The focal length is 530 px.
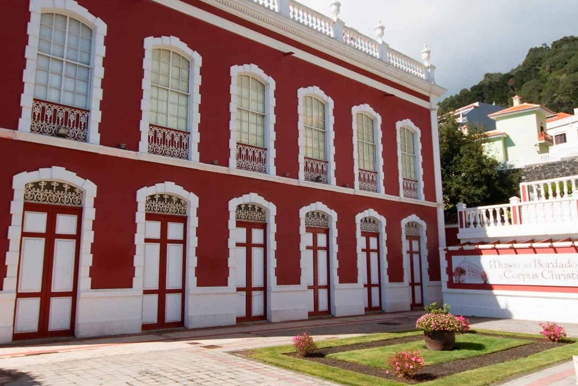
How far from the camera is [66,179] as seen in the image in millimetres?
11368

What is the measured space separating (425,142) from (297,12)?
823 cm

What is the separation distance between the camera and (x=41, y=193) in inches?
440

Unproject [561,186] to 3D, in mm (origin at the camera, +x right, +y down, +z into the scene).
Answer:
(14895, -362, 28894)

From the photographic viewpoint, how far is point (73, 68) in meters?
12.0

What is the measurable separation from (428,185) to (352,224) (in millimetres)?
5419

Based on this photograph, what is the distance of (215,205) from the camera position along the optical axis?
46.4ft

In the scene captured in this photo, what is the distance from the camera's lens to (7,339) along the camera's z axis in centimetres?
1037

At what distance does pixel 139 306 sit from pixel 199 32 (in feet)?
24.1

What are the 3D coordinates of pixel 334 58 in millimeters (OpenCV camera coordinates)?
(1607, -4780, 18608)

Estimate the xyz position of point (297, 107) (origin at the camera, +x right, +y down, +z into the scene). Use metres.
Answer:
(0.29, -2.77, 17.04)

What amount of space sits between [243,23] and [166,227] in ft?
21.6

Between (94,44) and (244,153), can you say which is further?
(244,153)

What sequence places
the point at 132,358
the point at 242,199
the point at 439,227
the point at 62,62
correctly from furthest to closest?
1. the point at 439,227
2. the point at 242,199
3. the point at 62,62
4. the point at 132,358

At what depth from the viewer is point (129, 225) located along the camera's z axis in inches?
486

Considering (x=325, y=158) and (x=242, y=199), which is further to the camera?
(x=325, y=158)

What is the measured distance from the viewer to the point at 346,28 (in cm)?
1920

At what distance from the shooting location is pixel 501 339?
1223 cm

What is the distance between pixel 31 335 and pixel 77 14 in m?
6.97

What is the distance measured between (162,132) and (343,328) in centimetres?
685

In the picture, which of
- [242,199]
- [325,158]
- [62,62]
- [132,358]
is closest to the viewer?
[132,358]

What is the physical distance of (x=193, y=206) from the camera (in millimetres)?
13610

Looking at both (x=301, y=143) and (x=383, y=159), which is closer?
(x=301, y=143)
